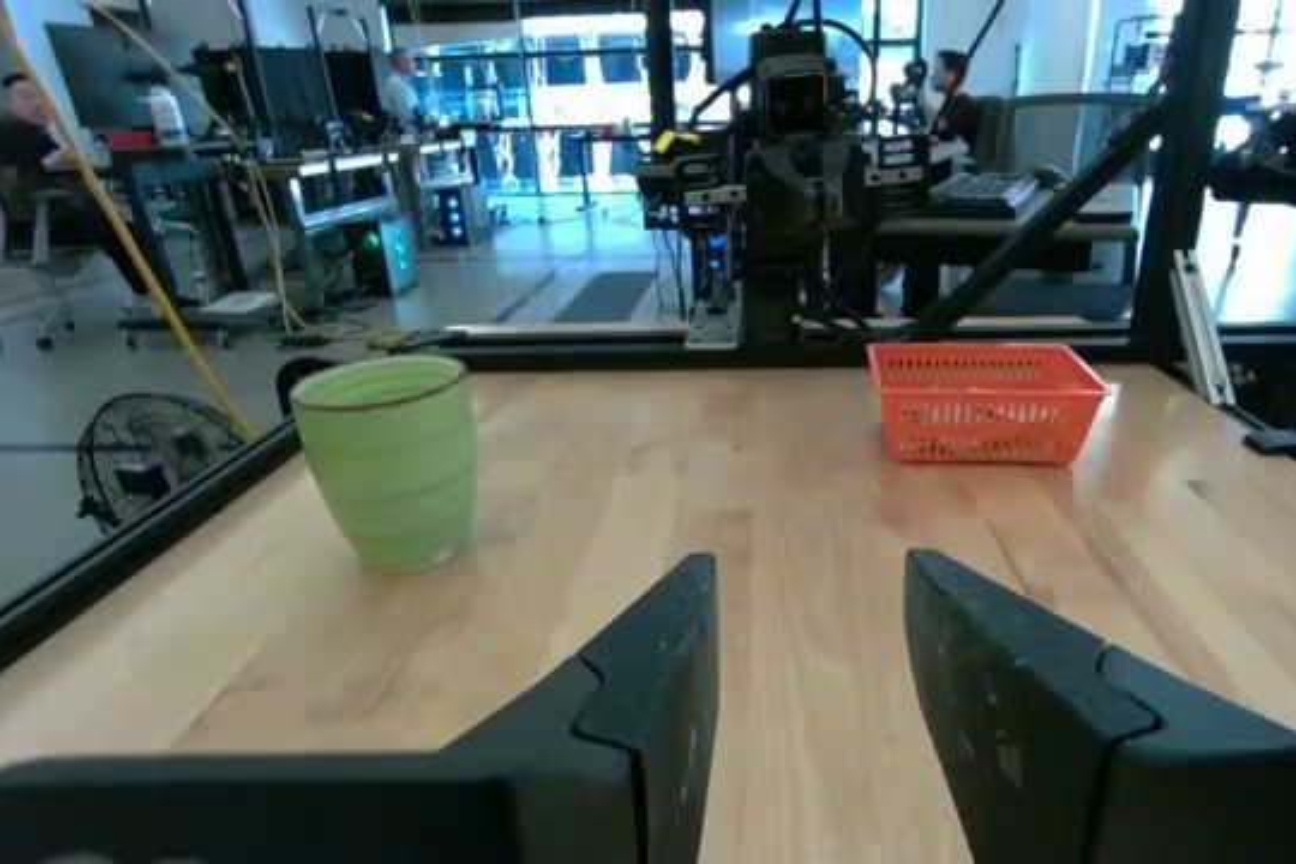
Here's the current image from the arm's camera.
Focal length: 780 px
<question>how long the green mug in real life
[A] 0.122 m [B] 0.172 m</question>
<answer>[A]</answer>
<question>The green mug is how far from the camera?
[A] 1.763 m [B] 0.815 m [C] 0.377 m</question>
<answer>[C]</answer>
